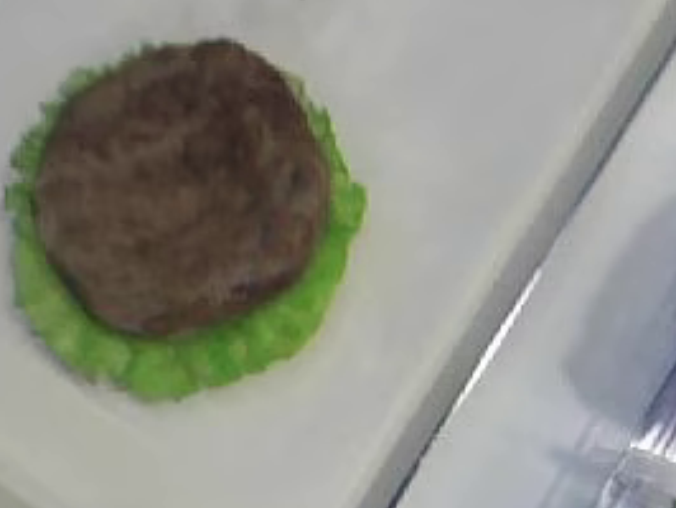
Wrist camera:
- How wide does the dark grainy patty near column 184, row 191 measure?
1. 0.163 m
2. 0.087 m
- 2.
